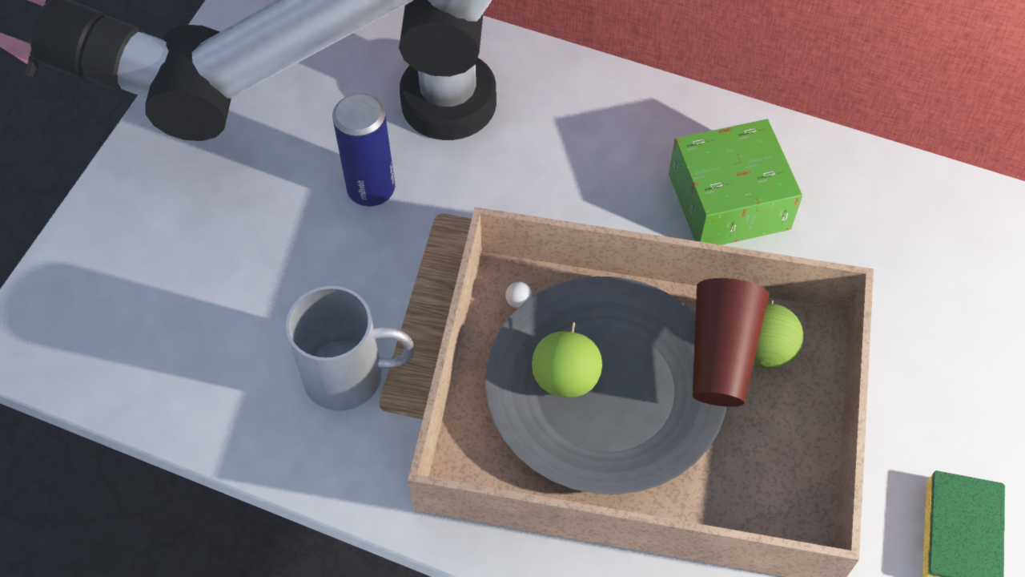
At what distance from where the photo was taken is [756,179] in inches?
51.82

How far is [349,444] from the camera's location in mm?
1237

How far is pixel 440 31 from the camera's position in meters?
1.28

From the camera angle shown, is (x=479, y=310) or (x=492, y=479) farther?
(x=479, y=310)

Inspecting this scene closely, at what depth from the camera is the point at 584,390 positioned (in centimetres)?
121.4

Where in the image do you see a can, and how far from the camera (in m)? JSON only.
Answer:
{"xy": [364, 149], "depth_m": 1.287}

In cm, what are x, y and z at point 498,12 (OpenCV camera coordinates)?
(-1.9, -37.3, 171.7)

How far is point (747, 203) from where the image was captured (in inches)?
51.24

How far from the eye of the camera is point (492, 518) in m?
1.18

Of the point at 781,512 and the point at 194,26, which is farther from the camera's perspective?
the point at 194,26

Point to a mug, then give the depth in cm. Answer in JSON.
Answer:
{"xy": [335, 334], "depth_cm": 127.5}

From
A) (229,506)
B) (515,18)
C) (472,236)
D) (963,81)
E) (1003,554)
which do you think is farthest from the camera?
(229,506)

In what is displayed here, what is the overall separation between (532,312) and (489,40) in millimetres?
387

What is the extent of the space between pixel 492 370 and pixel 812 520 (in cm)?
33.5

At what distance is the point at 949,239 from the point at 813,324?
7.55 inches

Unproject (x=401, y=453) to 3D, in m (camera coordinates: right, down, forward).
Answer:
(-0.108, 0.160, 1.231)

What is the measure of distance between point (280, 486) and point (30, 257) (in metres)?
0.39

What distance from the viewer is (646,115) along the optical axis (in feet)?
4.73

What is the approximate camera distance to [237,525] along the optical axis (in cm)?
218.5
